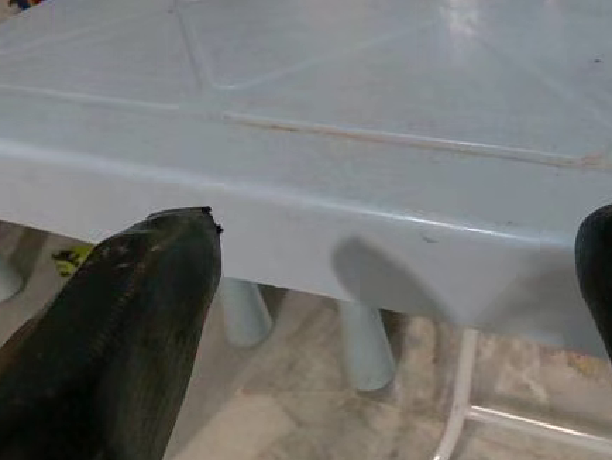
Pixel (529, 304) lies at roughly 150 mm from the camera.
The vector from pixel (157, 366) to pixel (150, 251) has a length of 15 mm.
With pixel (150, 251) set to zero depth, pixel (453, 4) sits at 174 mm.
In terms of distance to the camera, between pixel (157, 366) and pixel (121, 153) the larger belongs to pixel (121, 153).
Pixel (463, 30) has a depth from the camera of 234 mm.
